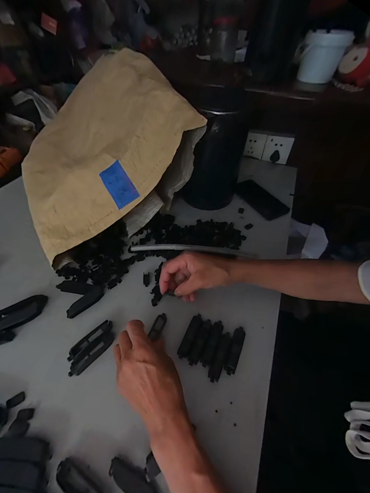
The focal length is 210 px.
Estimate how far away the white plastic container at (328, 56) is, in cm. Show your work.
Opposite edges: (296, 79), (353, 32)
Actual size ≈ 19.4 cm
Apparent size = √((353 - 296)² + (79 - 32)²) = 74 px
Distance = focal length × actual size / apparent size = 210 × 19.4 / 74 = 55.1 cm
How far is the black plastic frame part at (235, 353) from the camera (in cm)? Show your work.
Opposite edges: (241, 326), (228, 375)
Actual size ≈ 7.9 cm
Apparent size = √((241 - 228)² + (375 - 326)²) = 51 px
Distance = focal length × actual size / apparent size = 210 × 7.9 / 51 = 32.5 cm
